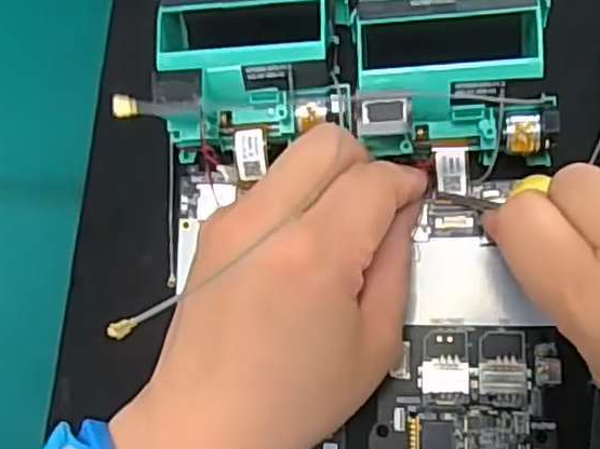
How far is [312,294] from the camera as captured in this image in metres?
0.20

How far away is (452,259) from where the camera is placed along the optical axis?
0.880ft

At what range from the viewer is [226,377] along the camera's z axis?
21.3cm

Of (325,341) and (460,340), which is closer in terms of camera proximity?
(325,341)

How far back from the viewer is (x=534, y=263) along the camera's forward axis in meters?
0.21

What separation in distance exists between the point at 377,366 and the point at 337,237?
49mm

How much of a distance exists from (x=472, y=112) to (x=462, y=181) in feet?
0.08

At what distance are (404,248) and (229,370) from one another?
0.08m

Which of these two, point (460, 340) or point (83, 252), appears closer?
point (460, 340)

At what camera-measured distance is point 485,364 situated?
10.18 inches

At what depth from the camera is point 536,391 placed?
25.4cm

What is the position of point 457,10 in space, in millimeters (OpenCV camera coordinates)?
(53, -71, 244)

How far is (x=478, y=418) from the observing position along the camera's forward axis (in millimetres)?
256

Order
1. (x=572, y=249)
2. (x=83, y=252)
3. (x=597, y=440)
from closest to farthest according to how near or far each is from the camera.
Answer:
(x=572, y=249), (x=597, y=440), (x=83, y=252)

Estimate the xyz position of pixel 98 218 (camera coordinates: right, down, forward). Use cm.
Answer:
(-8.2, -0.2, 29.8)

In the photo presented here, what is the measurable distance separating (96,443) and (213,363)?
0.05m

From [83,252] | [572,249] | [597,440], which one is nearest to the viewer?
[572,249]

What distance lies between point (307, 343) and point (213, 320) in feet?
0.10

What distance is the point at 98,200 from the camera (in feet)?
0.98

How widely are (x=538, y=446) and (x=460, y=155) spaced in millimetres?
105

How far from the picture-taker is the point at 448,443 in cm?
25.8

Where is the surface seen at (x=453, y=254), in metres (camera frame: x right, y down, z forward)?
(0.057, 0.011, 0.269)

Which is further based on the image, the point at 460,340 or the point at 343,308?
the point at 460,340
